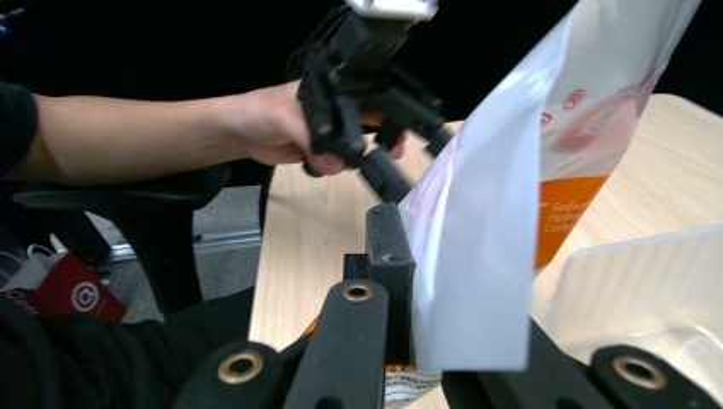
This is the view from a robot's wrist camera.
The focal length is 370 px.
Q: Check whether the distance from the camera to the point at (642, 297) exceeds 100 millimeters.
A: yes
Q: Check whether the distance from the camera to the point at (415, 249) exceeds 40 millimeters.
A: yes
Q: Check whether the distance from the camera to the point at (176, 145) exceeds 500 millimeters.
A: no
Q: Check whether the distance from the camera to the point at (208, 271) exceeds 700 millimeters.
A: yes
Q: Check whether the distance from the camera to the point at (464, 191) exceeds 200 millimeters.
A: no
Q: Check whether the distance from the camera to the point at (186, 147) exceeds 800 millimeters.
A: no
